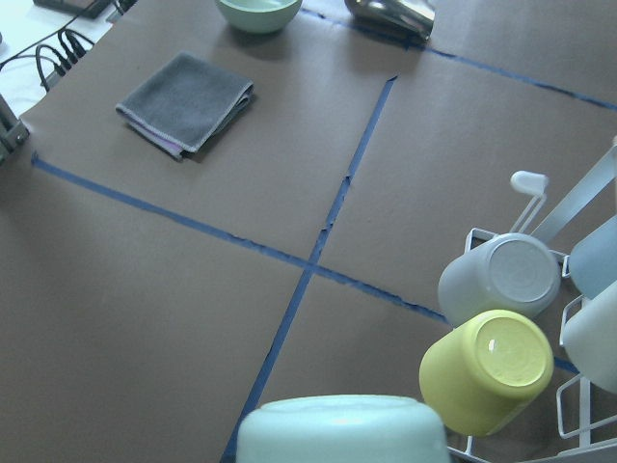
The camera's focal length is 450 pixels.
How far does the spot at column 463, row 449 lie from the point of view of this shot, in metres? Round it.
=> Its depth is about 0.39 m.
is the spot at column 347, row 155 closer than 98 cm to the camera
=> yes
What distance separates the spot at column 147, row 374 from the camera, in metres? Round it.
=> The depth is 0.41 m.
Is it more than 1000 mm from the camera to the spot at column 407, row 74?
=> no
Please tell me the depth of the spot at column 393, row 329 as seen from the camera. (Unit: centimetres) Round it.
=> That's 45 cm.
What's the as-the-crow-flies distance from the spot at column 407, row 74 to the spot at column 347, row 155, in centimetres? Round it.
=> Estimated: 18 cm.
